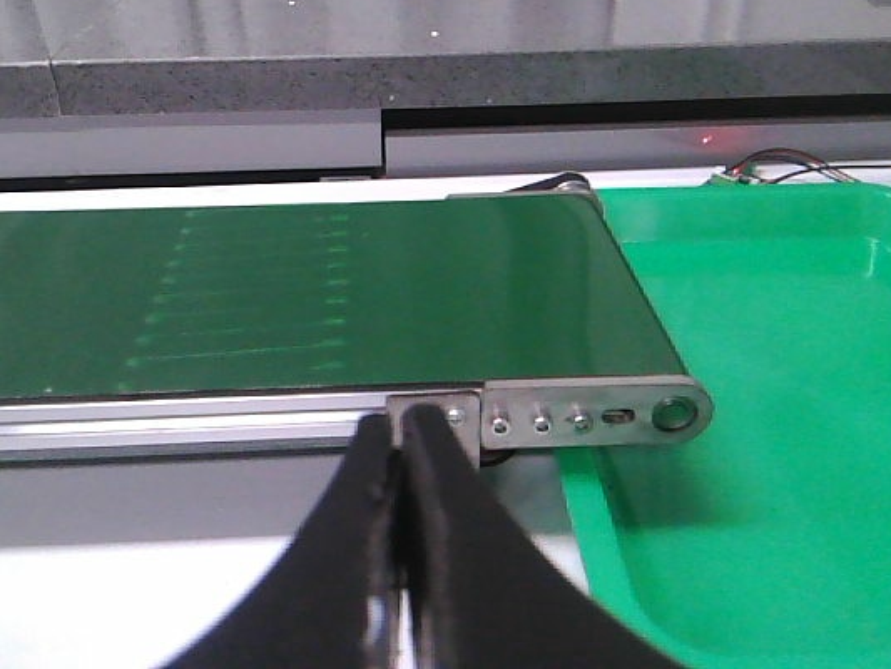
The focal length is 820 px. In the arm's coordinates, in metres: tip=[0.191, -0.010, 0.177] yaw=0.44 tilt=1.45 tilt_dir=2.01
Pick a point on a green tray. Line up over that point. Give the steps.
Green tray: at (768, 368)
Spot straight below the gripper: below the image
Gap right in the image ~ 0.175 m
Gap up in the image ~ 0.240 m
Image right, in the arm's axes = (cos(yaw), sin(yaw)) = (cos(0.44), sin(0.44)) = (0.905, 0.426)
Image up, in the arm's axes = (-sin(yaw), cos(yaw)) = (-0.426, 0.905)
Move = gap right * image right + gap up * image up = 0.175 * (0.905, 0.426) + 0.240 * (-0.426, 0.905) = (0.056, 0.292) m
New position = tip + move = (0.191, -0.010) + (0.056, 0.292) = (0.247, 0.282) m
Distance to move = sqrt(0.056**2 + 0.292**2) = 0.297 m
Lined up before moving (within 0.02 m)? 0.297 >= 0.02, so no
